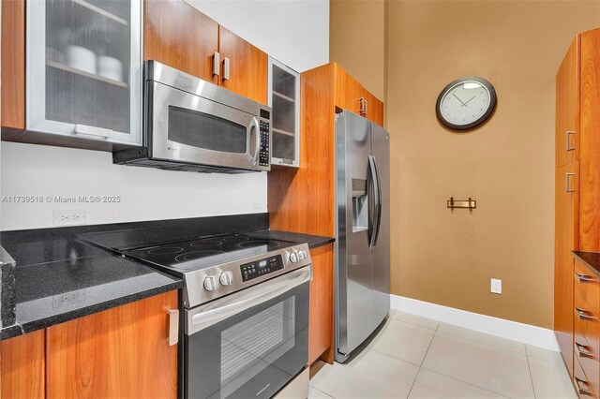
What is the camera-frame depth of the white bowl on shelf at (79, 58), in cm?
112.1
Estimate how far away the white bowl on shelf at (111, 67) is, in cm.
120.3
